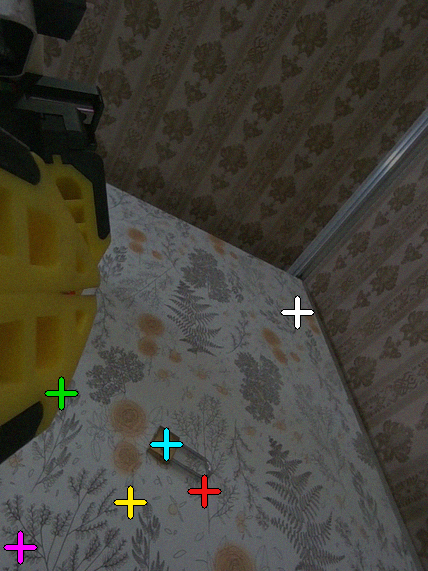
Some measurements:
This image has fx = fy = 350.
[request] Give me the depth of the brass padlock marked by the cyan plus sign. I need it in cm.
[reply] 35.7 centimetres.
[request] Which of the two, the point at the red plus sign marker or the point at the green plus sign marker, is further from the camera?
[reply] That's the point at the red plus sign marker.
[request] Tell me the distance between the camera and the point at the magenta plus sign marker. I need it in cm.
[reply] I'd say 25.1 centimetres.
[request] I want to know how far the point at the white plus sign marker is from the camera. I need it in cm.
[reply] It's about 75.4 centimetres away.
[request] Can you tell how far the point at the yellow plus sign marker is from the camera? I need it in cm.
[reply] Roughly 31.0 centimetres from the viewpoint.
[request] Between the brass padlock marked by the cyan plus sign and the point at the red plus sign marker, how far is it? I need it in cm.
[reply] Looks like 6.2 centimetres.
